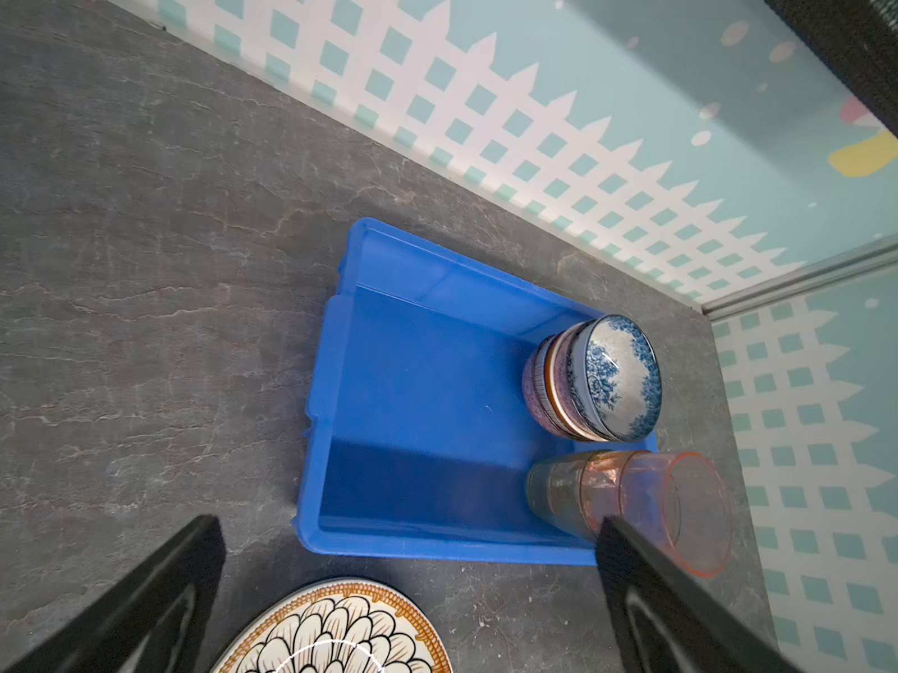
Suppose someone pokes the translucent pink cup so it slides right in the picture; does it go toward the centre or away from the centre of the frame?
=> Away from the centre.
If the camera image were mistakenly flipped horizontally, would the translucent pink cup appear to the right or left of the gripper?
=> Left.
